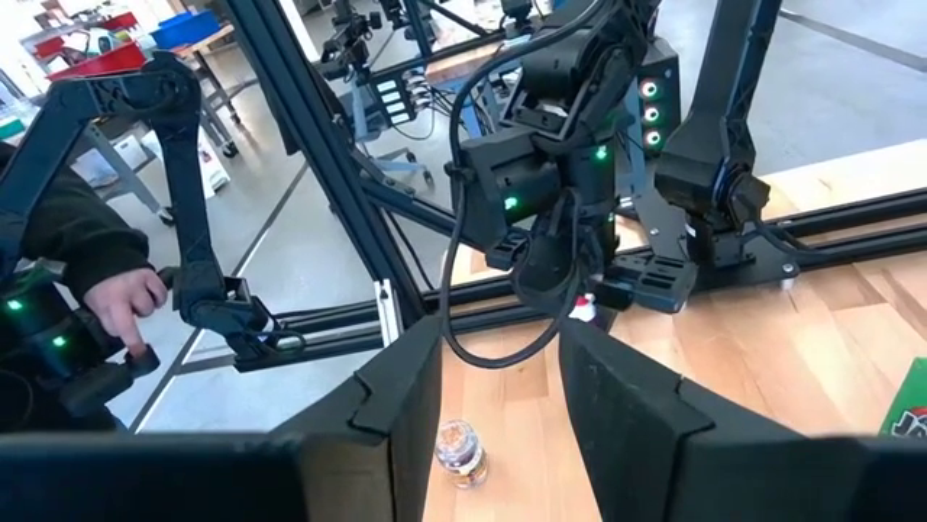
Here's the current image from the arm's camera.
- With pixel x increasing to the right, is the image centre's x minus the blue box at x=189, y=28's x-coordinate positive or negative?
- positive
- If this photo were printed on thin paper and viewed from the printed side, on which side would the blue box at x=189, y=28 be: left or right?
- left
